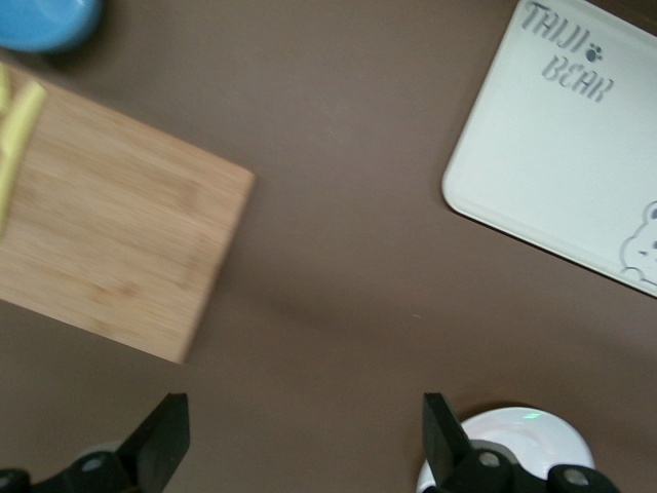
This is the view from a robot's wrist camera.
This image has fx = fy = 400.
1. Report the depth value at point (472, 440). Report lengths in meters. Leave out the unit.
0.504
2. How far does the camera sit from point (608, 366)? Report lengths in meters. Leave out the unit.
0.518
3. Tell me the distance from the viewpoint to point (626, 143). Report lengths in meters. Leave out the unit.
0.474
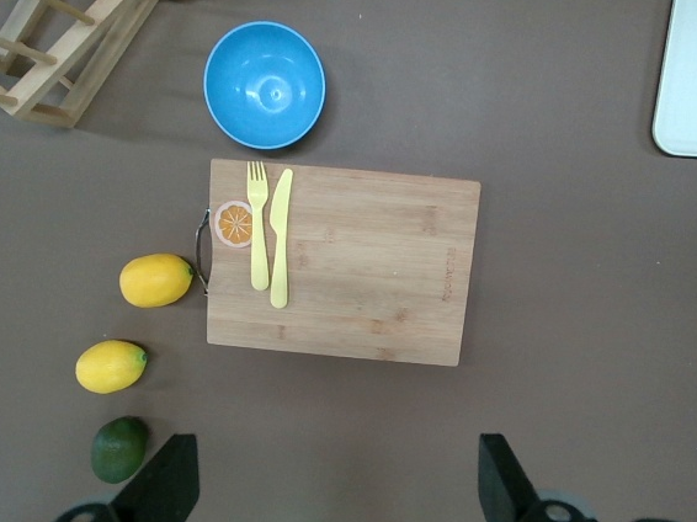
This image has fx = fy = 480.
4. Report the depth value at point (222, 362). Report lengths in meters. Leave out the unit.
0.641
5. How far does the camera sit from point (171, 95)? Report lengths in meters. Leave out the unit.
0.587
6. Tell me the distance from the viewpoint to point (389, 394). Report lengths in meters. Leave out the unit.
0.636
